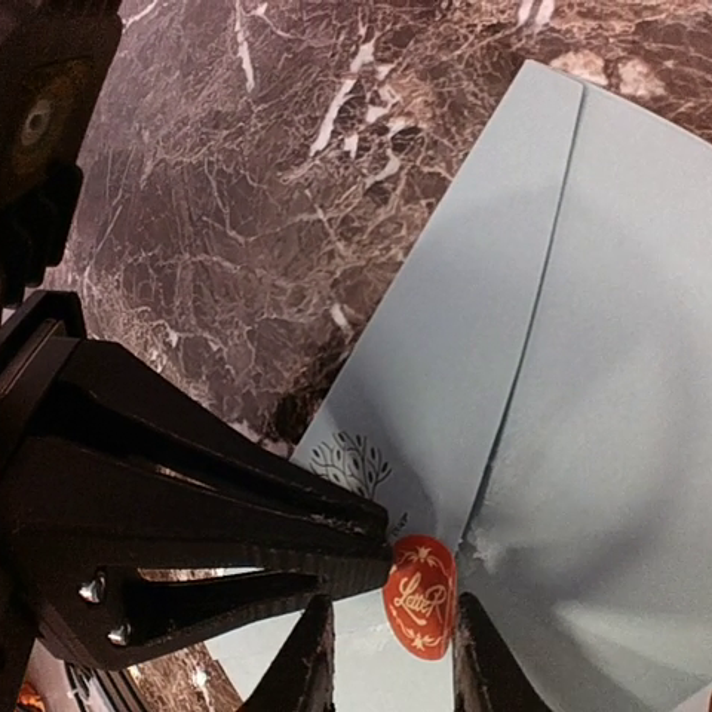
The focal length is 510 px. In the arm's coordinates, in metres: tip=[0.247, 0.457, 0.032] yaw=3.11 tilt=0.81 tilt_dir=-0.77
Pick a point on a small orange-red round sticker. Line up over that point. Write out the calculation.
Small orange-red round sticker: at (420, 589)
Going straight down, the gripper lands at: (415, 603)
Error right in the image ≈ 0.001 m
Error up in the image ≈ 0.004 m
Image right, in the arm's axes = (cos(yaw), sin(yaw)) = (cos(3.11), sin(3.11)) = (-1.000, 0.032)
Image up, in the arm's axes = (-sin(yaw), cos(yaw)) = (-0.032, -1.000)
Move = error right * image right + error up * image up = 0.001 * (-1.000, 0.032) + 0.004 * (-0.032, -1.000) = (-0.001, -0.004) m
Target = tip + move = (0.247, 0.457) + (-0.001, -0.004) = (0.246, 0.453) m
Length of the move = sqrt((-0.001)^2 + (-0.004)^2) = 0.004 m
Lined up before the move (within 0.02 m)? 0.004 < 0.02, so yes
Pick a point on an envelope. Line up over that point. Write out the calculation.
Envelope: at (607, 386)
Going straight down, the gripper lands at: (415, 603)
Error right in the image ≈ 0.037 m
Error up in the image ≈ 0.046 m
Image right, in the arm's axes = (cos(yaw), sin(yaw)) = (cos(3.11), sin(3.11)) = (-1.000, 0.032)
Image up, in the arm's axes = (-sin(yaw), cos(yaw)) = (-0.032, -1.000)
Move = error right * image right + error up * image up = 0.037 * (-1.000, 0.032) + 0.046 * (-0.032, -1.000) = (-0.038, -0.045) m
Target = tip + move = (0.247, 0.457) + (-0.038, -0.045) = (0.209, 0.412) m
Length of the move = sqrt((-0.038)^2 + (-0.045)^2) = 0.059 m
Lined up before the move (within 0.02 m)? 0.059 >= 0.02, so no
